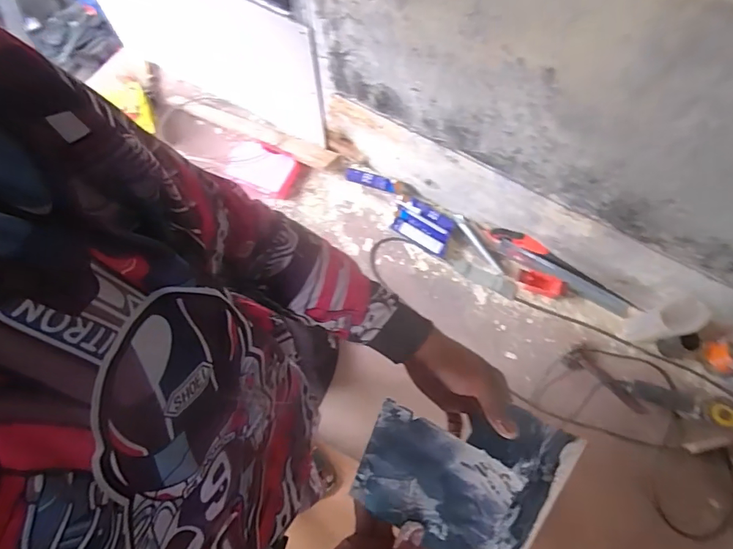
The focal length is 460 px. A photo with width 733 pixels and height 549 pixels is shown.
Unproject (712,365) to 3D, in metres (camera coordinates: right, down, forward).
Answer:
(1.060, 0.280, 1.406)

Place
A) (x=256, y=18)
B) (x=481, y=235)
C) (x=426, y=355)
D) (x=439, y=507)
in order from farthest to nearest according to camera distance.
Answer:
(x=481, y=235) → (x=256, y=18) → (x=426, y=355) → (x=439, y=507)

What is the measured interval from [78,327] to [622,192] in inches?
48.85

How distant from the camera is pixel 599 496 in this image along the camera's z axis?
1.32 m

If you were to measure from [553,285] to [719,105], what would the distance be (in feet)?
2.50

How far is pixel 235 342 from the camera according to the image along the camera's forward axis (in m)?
0.32

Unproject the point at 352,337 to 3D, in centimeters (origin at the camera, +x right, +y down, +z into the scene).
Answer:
(-1.5, 6.9, 50.7)

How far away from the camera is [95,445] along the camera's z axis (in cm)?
21.6

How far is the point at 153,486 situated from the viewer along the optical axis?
0.27 meters

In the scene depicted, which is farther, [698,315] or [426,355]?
[698,315]

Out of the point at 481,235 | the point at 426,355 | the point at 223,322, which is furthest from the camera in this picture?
the point at 481,235

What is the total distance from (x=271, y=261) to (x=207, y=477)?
19.7 centimetres

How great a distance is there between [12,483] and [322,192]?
5.067 feet

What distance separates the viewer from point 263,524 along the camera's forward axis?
0.43 m

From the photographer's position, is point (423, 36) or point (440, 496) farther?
point (423, 36)

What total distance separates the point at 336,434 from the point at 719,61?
4.121 feet

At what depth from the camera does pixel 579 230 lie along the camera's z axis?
1.36 metres

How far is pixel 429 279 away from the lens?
1569 mm

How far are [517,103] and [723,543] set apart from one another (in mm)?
1323

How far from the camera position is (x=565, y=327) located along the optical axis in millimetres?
1478

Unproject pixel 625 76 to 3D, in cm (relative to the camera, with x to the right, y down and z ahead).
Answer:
(50.1, -38.5, 88.9)

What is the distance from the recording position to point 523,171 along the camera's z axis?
127.9 cm

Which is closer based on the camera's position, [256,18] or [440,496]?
[440,496]
